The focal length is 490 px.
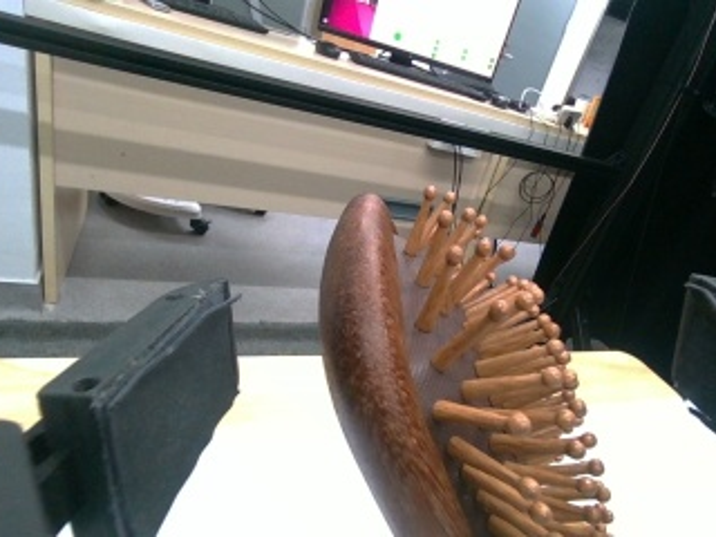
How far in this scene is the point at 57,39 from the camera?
0.77 m

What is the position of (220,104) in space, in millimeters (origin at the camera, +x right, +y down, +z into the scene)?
(-322, -390, 1185)

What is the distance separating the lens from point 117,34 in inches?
40.13

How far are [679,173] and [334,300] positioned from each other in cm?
144.1

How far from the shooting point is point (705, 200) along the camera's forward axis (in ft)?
3.97

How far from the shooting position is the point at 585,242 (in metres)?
1.28

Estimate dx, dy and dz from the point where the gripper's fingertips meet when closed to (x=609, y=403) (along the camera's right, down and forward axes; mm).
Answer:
(209, 116, 310)

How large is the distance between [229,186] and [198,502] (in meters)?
1.13

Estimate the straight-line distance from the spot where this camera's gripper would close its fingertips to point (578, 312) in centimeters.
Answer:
140.7

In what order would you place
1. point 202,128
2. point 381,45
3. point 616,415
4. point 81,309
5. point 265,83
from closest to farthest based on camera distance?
point 616,415 → point 265,83 → point 202,128 → point 81,309 → point 381,45

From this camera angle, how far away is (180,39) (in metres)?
1.05

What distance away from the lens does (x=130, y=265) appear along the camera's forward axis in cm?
153.9

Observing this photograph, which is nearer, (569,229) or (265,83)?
(265,83)

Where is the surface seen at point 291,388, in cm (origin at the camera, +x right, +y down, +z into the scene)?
(-4.6, 8.5, 35.2)

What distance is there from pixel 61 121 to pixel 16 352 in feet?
1.72

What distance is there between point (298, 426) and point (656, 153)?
122.7 cm

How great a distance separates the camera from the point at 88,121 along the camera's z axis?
114.3 cm

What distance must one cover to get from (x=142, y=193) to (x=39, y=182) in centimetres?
20.7

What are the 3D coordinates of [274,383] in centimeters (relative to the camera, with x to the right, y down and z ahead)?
(-5.8, 8.2, 35.3)

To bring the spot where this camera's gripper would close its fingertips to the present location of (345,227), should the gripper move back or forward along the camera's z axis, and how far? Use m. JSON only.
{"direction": "back", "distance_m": 0.034}

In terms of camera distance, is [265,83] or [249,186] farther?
[249,186]

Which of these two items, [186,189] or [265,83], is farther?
[186,189]

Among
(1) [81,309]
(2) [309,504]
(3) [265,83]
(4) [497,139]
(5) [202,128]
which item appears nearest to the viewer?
(2) [309,504]

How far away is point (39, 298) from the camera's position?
4.138 ft

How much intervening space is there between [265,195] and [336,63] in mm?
392

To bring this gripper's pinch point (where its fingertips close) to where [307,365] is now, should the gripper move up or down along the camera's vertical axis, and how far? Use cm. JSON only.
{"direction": "down", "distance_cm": 6.7}

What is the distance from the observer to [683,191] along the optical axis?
3.995ft
